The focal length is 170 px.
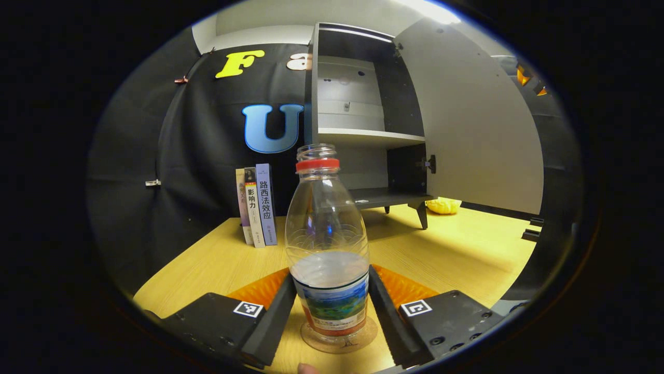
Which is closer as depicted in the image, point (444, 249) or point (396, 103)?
point (444, 249)

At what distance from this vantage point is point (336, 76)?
624 millimetres

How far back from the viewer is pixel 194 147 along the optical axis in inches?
24.10

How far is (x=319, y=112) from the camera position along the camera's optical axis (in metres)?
0.611

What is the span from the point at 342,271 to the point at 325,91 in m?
0.756

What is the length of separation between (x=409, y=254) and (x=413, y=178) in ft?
0.957

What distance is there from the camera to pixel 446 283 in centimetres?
20.3

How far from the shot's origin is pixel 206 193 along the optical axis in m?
0.667

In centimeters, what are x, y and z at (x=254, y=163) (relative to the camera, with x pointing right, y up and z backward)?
(-36.8, 13.5, -73.6)

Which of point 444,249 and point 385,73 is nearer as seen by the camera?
point 444,249

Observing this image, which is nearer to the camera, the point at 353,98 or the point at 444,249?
the point at 444,249

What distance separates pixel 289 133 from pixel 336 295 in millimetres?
810

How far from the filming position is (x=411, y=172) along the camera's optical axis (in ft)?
1.723

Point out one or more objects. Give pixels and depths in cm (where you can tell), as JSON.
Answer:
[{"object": "round coaster", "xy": [363, 340]}, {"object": "grey cabinet", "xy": [363, 137], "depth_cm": 42.0}, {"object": "table", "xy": [456, 249], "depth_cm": 31.6}, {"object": "clear plastic bottle", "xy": [327, 244]}]

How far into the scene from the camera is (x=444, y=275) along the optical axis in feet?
0.755

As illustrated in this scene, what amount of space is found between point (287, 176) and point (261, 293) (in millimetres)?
738

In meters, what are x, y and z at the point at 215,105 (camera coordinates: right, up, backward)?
(-0.622, 0.503, -0.618)

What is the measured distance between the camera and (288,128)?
76.0cm
